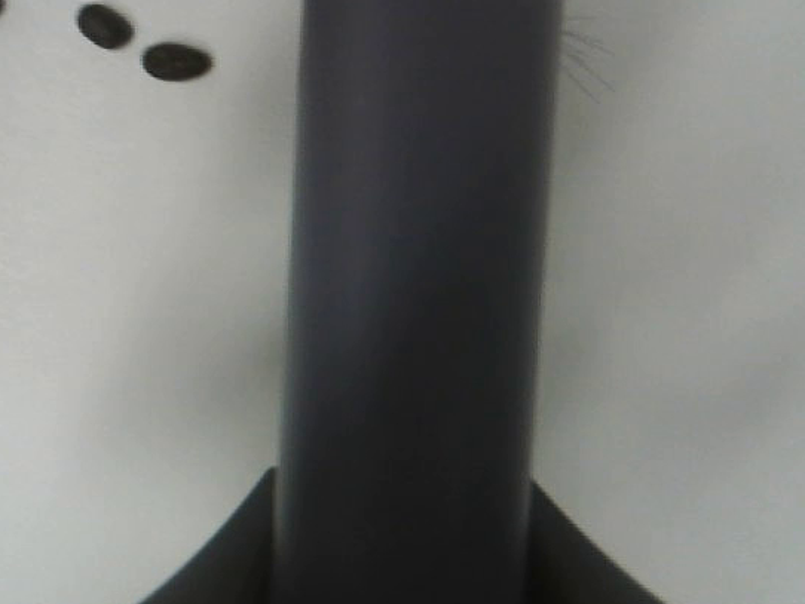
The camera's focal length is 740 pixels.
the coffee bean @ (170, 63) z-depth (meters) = 0.150
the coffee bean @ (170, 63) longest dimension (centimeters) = 1.3
